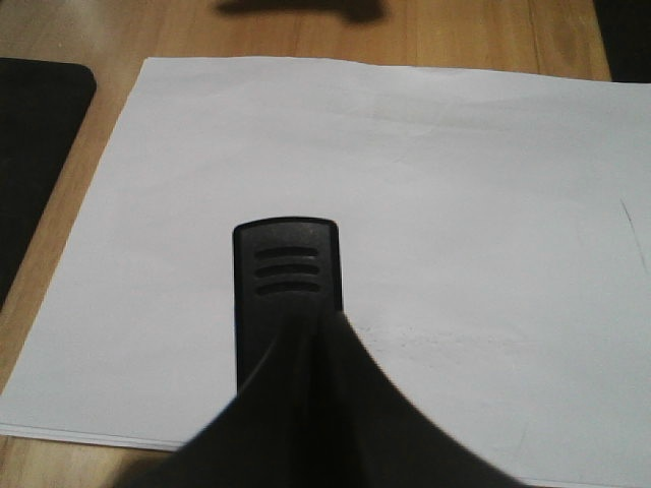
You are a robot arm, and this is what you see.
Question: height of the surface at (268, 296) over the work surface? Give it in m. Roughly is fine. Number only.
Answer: 0.08

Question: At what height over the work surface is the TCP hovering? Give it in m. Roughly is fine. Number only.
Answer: 0.10

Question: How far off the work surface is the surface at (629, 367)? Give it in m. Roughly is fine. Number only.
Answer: 0.00

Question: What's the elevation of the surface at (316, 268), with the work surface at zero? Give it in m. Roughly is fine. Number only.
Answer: 0.09

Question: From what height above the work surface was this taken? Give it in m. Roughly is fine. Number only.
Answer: 0.22

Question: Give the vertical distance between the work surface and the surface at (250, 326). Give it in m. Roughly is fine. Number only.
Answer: 0.08

